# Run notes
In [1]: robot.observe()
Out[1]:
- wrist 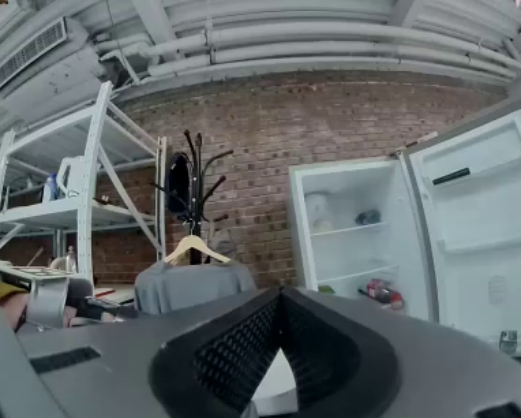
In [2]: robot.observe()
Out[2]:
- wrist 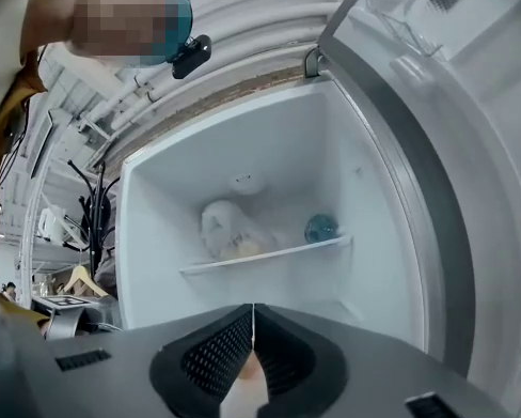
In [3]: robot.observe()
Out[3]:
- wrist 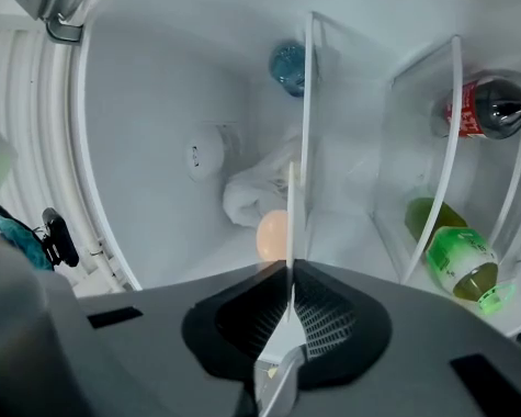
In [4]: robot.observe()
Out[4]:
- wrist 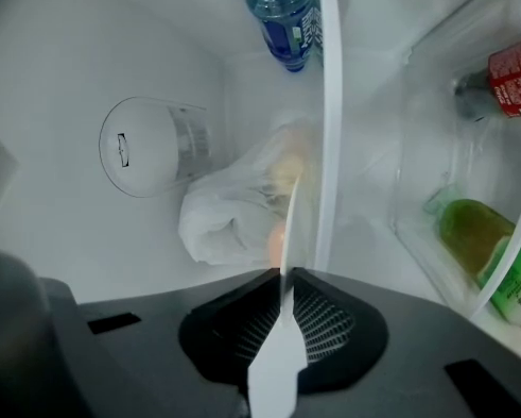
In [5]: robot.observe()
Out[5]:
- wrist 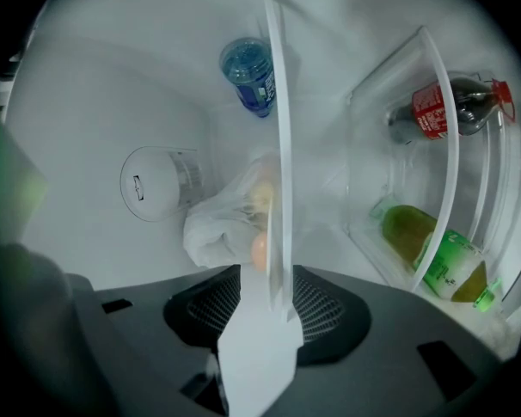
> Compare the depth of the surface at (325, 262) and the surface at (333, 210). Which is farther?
The surface at (333, 210)
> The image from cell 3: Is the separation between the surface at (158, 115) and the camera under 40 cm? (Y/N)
Y
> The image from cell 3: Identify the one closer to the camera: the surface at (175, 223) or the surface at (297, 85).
The surface at (297, 85)
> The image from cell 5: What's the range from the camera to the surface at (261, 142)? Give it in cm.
~33 cm
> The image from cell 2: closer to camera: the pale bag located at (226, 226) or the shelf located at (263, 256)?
The shelf
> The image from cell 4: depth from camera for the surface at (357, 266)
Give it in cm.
~24 cm
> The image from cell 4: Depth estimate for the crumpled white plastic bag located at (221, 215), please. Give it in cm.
~21 cm
